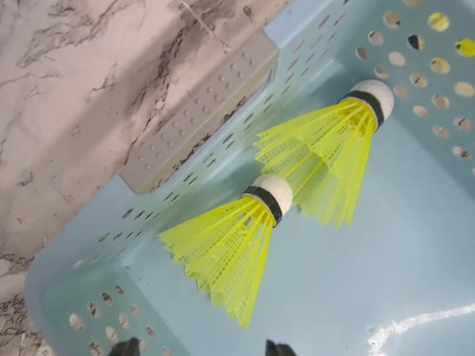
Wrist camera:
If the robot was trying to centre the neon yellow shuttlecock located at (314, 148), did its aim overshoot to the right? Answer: No.
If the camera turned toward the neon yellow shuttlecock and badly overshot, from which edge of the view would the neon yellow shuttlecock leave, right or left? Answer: Left.
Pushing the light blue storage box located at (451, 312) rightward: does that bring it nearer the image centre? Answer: No.
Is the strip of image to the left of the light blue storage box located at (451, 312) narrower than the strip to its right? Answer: No.
